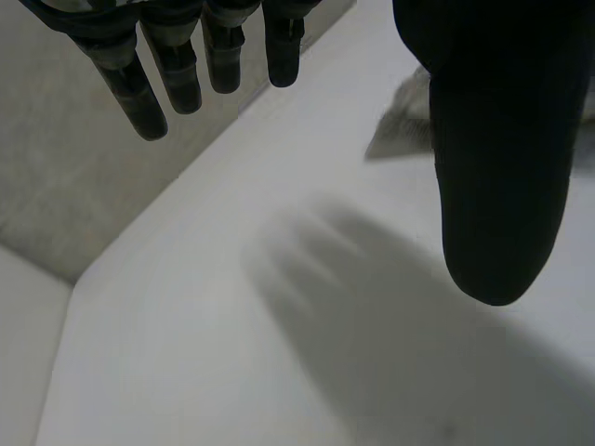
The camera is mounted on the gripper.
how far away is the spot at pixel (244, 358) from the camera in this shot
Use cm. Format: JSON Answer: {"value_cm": 23.4}
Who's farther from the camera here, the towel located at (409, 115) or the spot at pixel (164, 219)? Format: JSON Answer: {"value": "spot at pixel (164, 219)"}
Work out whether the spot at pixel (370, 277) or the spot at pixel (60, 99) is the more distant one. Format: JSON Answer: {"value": "spot at pixel (60, 99)"}
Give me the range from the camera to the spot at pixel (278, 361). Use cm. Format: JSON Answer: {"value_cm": 21.4}
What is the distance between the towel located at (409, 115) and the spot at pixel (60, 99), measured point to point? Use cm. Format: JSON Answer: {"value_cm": 52.3}
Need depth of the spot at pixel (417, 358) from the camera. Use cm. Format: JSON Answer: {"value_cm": 16.3}
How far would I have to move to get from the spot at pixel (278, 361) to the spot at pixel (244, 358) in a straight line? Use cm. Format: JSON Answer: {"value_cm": 3.2}
